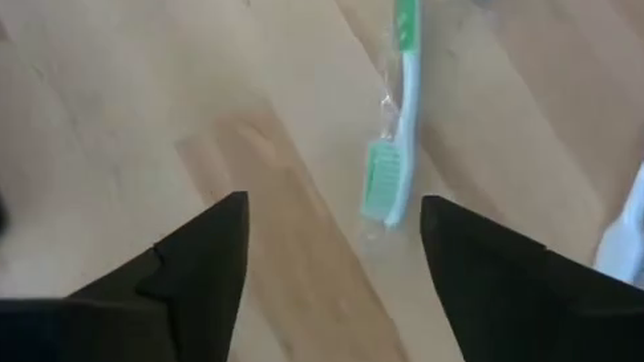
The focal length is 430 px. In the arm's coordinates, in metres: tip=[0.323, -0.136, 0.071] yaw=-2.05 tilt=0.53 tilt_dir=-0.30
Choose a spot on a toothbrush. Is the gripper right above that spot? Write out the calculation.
Toothbrush: at (631, 251)
Going straight down, the gripper lands at: (340, 211)
Error right in the image ≈ 0.129 m
Error up in the image ≈ -0.018 m
Image right, in the arm's axes = (cos(yaw), sin(yaw)) = (cos(-2.05), sin(-2.05)) = (-0.461, -0.887)
Image up, in the arm's axes = (-sin(yaw), cos(yaw)) = (0.887, -0.461)
Move = error right × image right + error up × image up = 0.129 × (-0.461, -0.887) + (-0.018) × (0.887, -0.461) = (-0.075, -0.106) m
Goal = tip + move = (0.323, -0.136) + (-0.075, -0.106) = (0.248, -0.242) m
Distance to move = √((-0.075)² + (-0.106)²) = 0.130 m
Lined up (within 0.02 m)? 0.130 ≥ 0.02, so no
